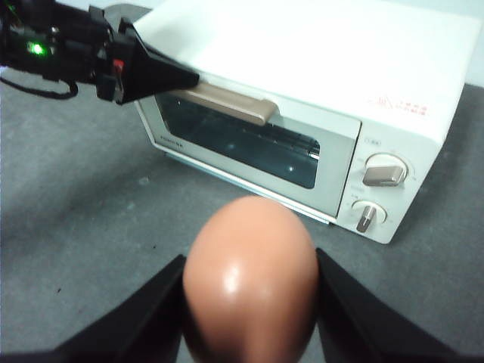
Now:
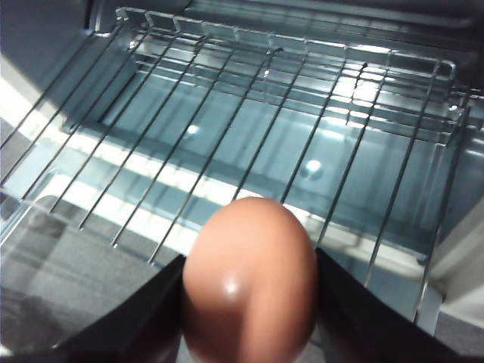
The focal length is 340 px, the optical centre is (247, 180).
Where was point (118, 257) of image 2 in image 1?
[189, 202]
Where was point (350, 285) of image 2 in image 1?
on the gripper
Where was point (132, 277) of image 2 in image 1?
[196, 211]
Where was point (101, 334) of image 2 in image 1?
on the gripper
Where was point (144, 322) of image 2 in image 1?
on the gripper
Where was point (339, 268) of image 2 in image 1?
on the gripper
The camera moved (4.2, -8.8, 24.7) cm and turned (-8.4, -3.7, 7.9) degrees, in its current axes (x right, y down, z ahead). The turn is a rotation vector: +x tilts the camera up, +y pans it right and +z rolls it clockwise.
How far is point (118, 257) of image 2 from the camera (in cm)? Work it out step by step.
Same point in image 1: (189, 202)
Lens distortion: small
With the camera's turn undone = (189, 202) rotated by (8.4, 3.7, -7.9) degrees = (211, 158)
Disparity in y = 158 - 257 = -99 px
Pixels from centre = 158 - 180 = -22 px
Depth = (focal length * move down - pixels from centre * move ahead) / disparity = (340 * (-8.8) - (-22) * 24.7) / (-99) = (-2992 - (-543.4)) / (-99) = -2448.6 / (-99) = 24.7 cm
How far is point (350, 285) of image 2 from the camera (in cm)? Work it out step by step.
Same point in image 1: it moves with the camera, so can't triangulate
Estimated depth ≈ 9.3 cm
